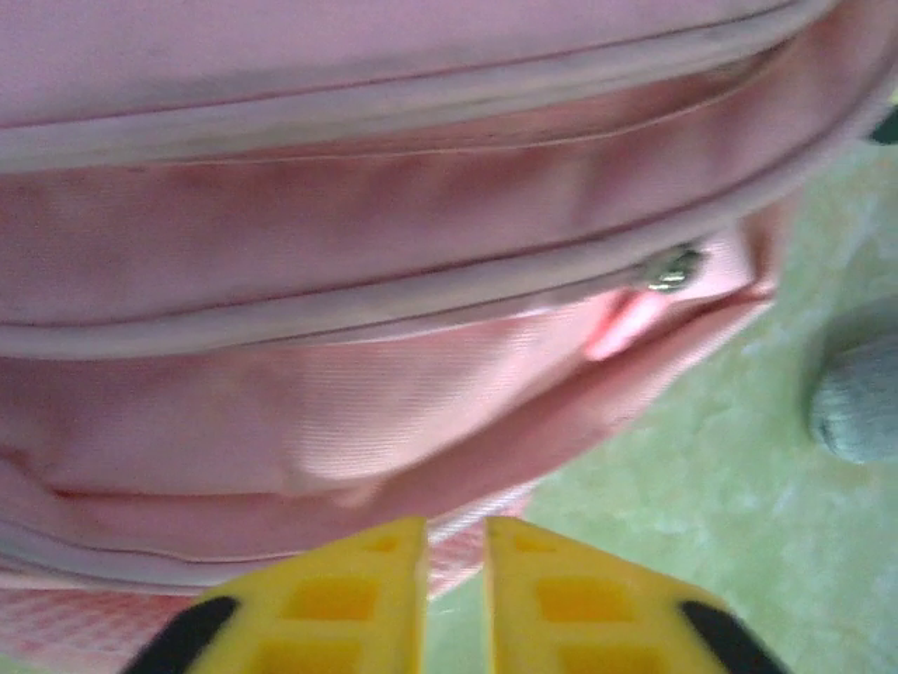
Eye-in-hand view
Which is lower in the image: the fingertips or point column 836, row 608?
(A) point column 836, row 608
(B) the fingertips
A

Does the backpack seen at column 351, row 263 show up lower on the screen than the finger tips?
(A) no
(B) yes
A

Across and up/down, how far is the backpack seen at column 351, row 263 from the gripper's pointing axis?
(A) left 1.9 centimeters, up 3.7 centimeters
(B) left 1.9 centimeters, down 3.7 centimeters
A

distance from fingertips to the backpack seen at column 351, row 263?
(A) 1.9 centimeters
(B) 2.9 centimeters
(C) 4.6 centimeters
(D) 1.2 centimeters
C

